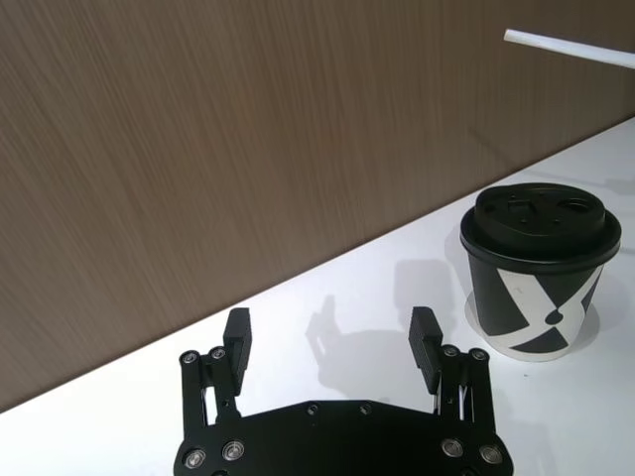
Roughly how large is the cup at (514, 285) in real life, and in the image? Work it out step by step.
Real size ≈ 12.0 cm
Opposite edges: (487, 341), (564, 186)
Apparent size = √((564 - 487)² + (341 - 186)²) = 173 px
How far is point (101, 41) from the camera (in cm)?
27.3
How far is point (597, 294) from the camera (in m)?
0.310
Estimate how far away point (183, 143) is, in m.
0.324
